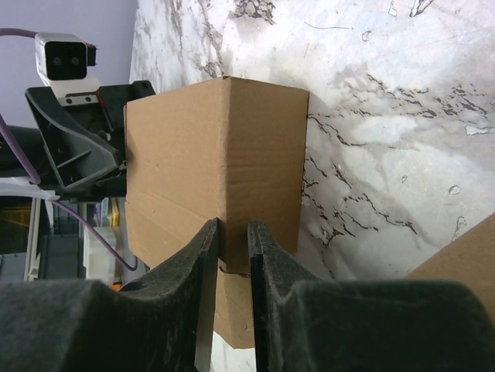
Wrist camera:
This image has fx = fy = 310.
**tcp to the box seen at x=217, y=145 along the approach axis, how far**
Around 26 millimetres.

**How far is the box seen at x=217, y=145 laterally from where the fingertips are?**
8 millimetres left.

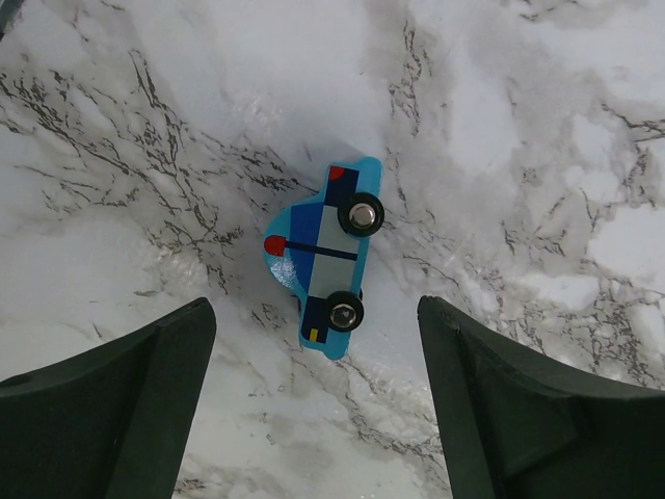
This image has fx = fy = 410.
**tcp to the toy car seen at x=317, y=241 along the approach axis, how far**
Around 22 millimetres.

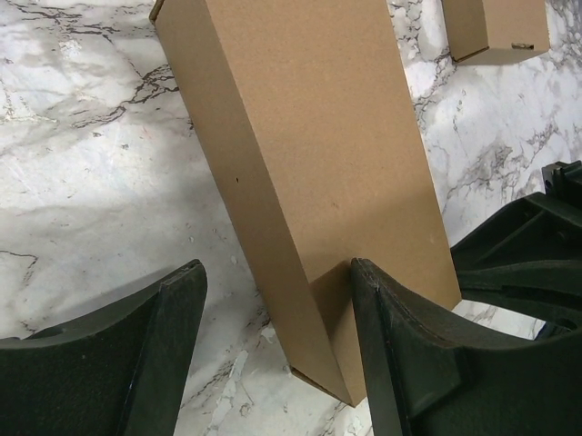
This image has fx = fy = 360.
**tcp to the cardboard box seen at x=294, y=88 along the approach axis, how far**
Around 43 millimetres.

